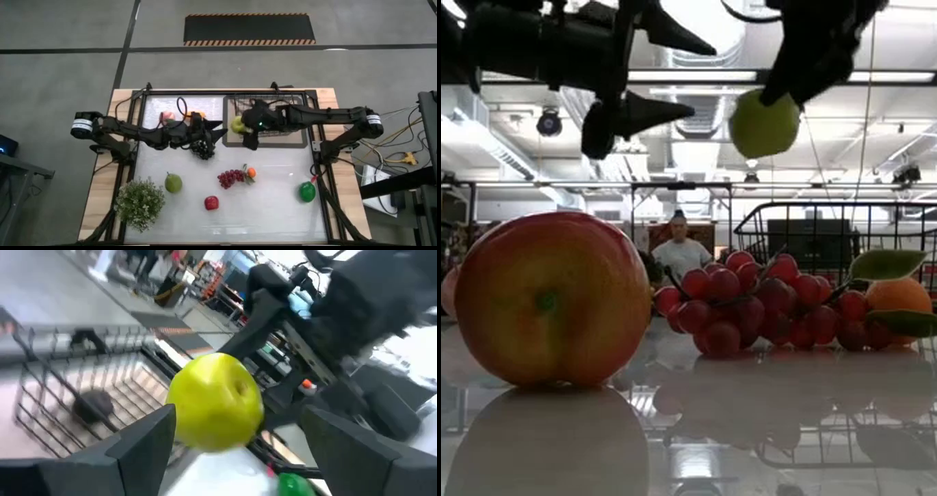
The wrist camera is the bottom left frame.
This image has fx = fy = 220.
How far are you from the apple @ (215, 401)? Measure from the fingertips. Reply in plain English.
approx 4.4 centimeters
